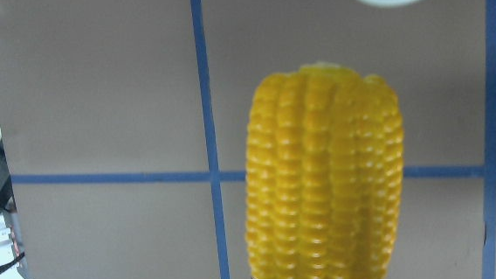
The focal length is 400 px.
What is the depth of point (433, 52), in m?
0.315
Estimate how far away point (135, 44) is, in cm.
36.6
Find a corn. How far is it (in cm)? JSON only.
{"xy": [325, 149], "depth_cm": 11.4}
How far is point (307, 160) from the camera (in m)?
0.115
